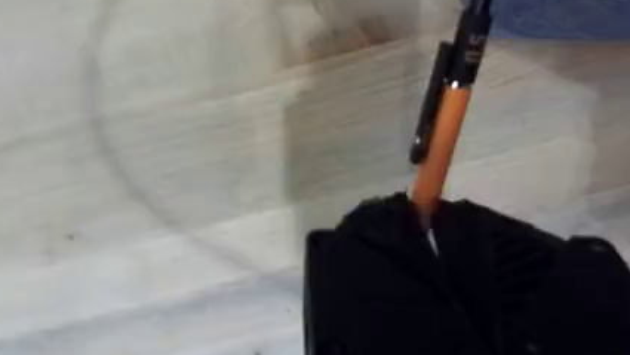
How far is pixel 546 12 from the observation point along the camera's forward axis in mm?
302

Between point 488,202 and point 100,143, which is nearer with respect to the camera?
point 100,143

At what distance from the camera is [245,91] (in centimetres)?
35.4

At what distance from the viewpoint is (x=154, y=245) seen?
38.2cm

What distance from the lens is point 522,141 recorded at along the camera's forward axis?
14.76 inches

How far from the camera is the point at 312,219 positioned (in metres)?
0.38

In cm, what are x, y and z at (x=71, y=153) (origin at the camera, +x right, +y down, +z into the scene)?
(-16.5, -1.6, 36.0)

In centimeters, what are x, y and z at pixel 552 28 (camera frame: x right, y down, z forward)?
(13.7, -8.6, 31.7)

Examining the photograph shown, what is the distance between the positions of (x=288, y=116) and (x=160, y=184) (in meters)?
0.10

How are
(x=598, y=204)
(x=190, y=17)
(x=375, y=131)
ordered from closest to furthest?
(x=190, y=17)
(x=375, y=131)
(x=598, y=204)

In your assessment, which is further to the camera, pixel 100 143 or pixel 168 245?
pixel 168 245

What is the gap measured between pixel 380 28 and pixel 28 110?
0.24m

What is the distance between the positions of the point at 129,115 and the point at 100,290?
133 millimetres

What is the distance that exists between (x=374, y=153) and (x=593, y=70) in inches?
6.06

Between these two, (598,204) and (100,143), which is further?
(598,204)

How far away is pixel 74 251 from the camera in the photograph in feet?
1.25

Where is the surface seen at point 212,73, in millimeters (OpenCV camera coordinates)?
(-67, -68, 350)

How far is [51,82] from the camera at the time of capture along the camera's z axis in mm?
346

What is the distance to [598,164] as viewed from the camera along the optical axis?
1.255ft

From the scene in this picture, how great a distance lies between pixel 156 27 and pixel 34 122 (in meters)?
0.10

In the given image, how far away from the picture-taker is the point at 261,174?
37.1cm

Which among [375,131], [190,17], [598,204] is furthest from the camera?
[598,204]

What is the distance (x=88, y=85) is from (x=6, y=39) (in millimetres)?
57
